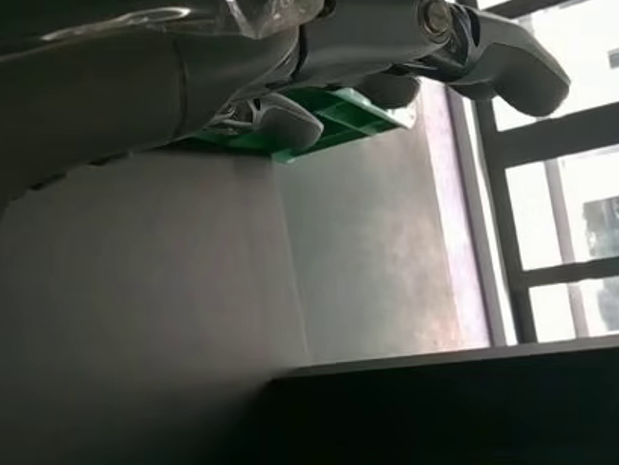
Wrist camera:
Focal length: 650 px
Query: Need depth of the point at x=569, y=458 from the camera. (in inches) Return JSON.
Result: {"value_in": 12.5}
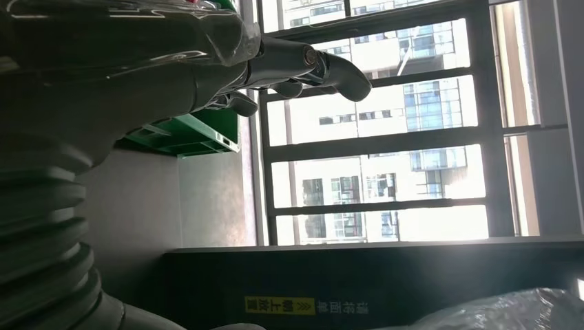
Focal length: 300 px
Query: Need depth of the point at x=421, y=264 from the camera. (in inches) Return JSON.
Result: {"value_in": 14.0}
